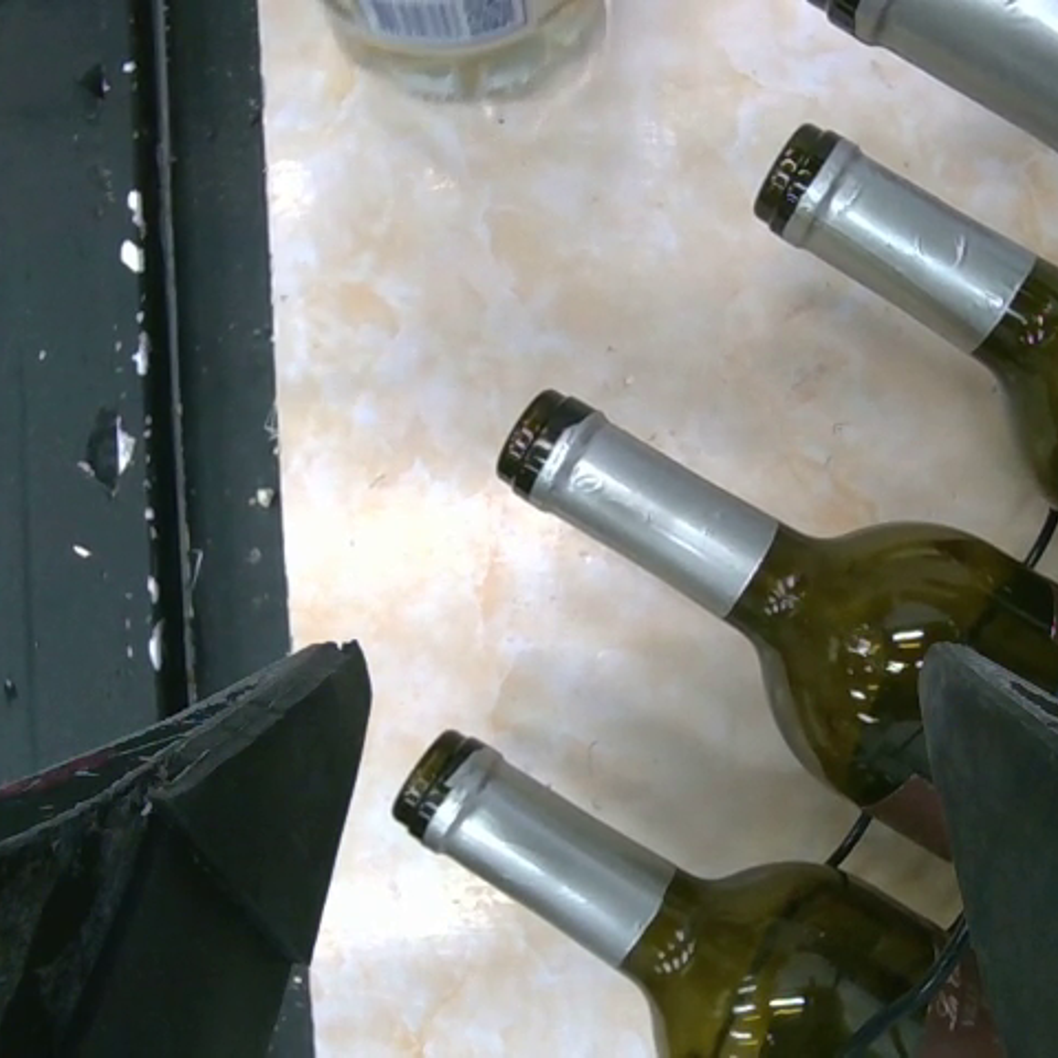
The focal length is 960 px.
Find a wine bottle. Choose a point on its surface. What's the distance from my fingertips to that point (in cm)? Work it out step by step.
Where the fingertips would meet: pixel (634, 667), depth ≈ 14.9 cm
Wine bottle: pixel (765, 953), depth ≈ 22.8 cm
Forward = object depth − fingertip depth = 22.8 − 14.9 = 7.9 cm
Right of the fingertips ≈ 2.9 cm
Down from the fingertips ≈ 8.0 cm
Total distance = √(forward² + right² + down²) = √(7.9² + 2.9² + 8.0²) = 11.6 cm
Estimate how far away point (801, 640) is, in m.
0.23
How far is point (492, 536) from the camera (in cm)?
30.0
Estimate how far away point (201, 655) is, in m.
0.30
